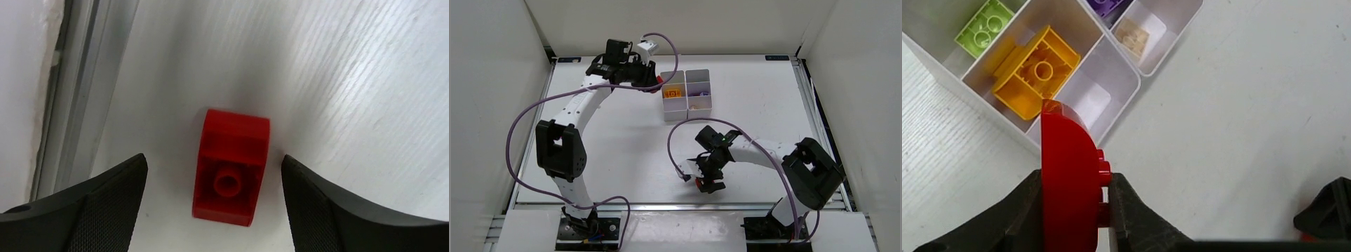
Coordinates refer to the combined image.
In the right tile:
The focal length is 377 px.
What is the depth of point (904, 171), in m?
0.31
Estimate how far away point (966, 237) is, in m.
0.08
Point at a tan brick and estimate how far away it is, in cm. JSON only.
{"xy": [1131, 38], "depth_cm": 34.8}
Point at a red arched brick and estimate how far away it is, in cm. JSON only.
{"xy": [1070, 194], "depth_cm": 12.7}
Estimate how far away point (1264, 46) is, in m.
0.41
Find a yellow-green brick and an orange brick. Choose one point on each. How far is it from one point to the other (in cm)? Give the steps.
Yellow-green brick: at (986, 24), depth ≈ 29.2 cm
Orange brick: at (1037, 71), depth ≈ 25.7 cm
Gap in the image plane ≈ 6.3 cm
Depth gap = 29.2 − 25.7 = 3.5 cm
Straight-line distance = √(gap in the image plane² + depth gap²) = √(6.3² + 3.5²) = 7.2 cm
